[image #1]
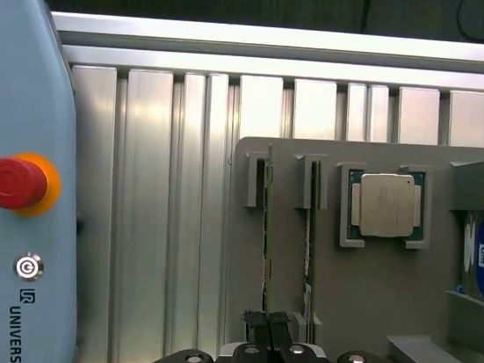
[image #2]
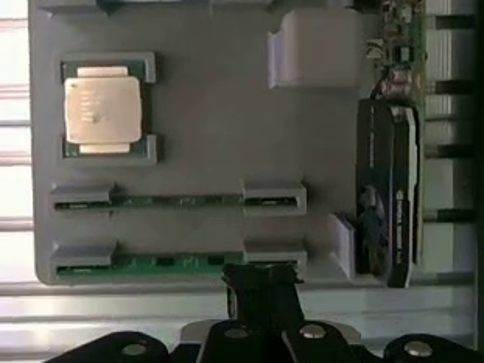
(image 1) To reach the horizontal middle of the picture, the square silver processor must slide left.
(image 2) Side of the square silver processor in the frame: left.
